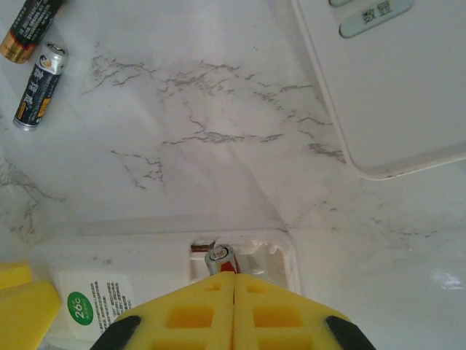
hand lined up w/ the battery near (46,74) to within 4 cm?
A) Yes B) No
B)
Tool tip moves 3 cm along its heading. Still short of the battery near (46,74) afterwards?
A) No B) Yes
B)
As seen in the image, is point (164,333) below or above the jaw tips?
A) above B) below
B)
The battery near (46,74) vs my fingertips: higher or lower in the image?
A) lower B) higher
B)
